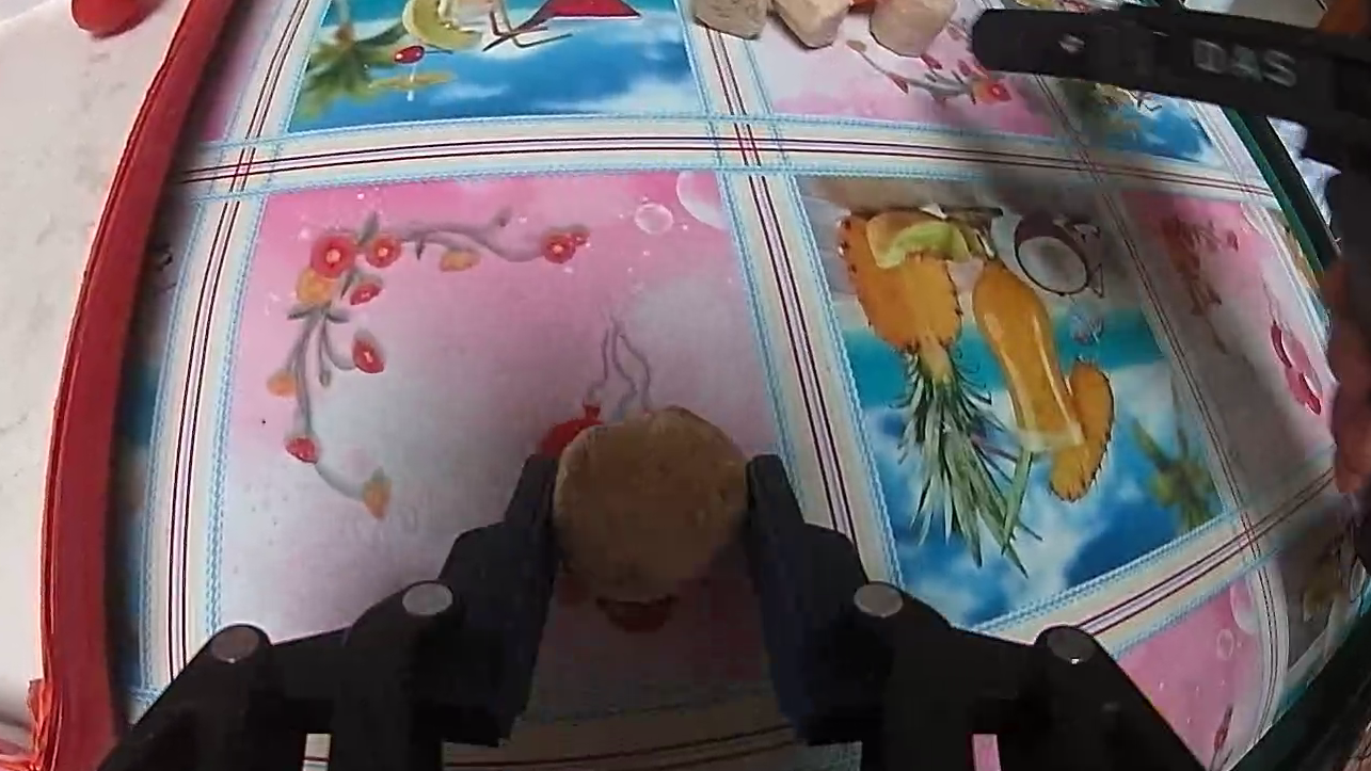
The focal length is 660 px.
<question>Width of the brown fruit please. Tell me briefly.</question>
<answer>About 3.1 cm.</answer>
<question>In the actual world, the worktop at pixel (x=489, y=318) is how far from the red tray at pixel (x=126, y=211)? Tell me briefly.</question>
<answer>Just about 9.4 cm.</answer>
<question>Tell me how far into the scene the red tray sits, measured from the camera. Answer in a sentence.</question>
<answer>It's 11.6 cm away.</answer>
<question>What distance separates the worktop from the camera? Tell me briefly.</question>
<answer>Roughly 14.4 cm.</answer>
